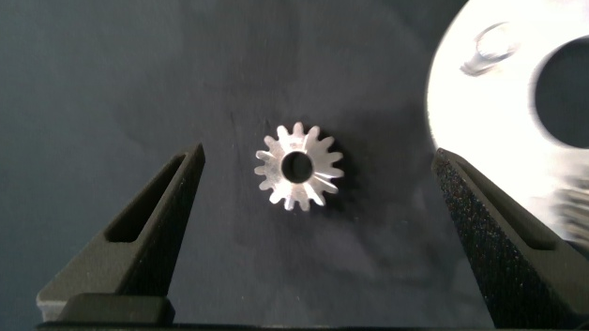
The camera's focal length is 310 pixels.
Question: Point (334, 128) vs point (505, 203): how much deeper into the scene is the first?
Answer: About 2.9 inches

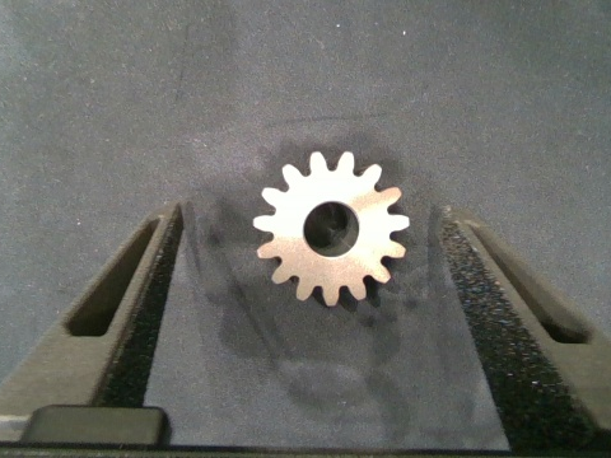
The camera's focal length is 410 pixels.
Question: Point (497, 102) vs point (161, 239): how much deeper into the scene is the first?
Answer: About 1.5 inches

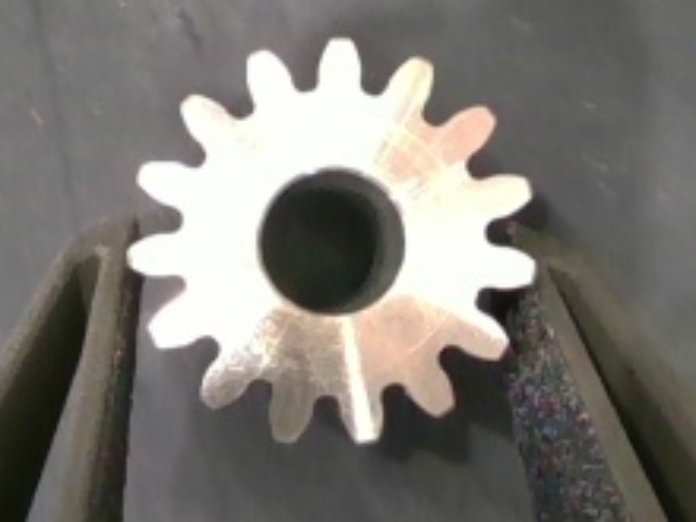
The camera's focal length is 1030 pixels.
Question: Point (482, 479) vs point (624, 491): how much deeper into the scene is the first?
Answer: About 2.2 inches

